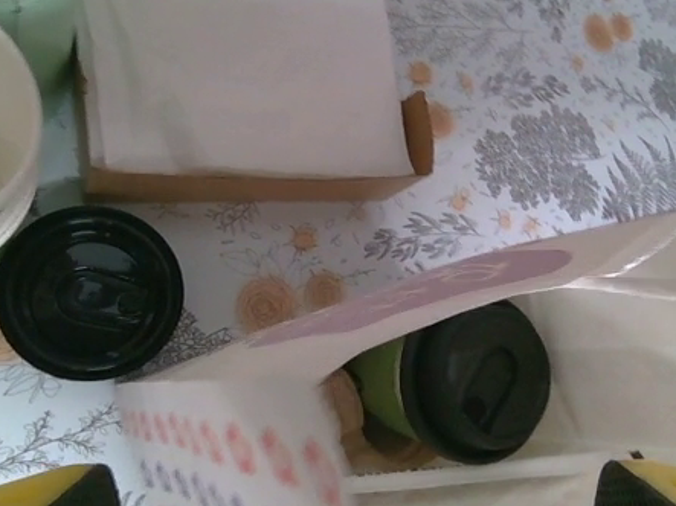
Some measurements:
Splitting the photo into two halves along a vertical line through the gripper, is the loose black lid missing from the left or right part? right
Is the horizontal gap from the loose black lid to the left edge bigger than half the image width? no
